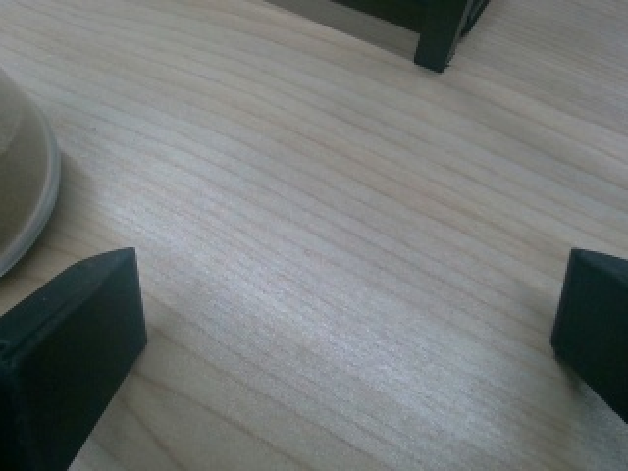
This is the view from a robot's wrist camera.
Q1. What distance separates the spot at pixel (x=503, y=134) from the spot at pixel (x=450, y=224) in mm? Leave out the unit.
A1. 27

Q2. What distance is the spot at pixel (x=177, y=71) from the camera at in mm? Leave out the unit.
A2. 103

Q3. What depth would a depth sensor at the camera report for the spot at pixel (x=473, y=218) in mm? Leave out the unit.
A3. 83

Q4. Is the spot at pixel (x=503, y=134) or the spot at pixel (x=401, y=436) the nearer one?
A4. spot at pixel (x=401, y=436)

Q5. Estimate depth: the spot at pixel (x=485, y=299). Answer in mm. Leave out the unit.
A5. 76

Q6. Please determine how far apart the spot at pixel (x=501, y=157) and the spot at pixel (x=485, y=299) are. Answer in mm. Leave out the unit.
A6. 33

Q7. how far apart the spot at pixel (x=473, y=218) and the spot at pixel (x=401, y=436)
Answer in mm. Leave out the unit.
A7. 42

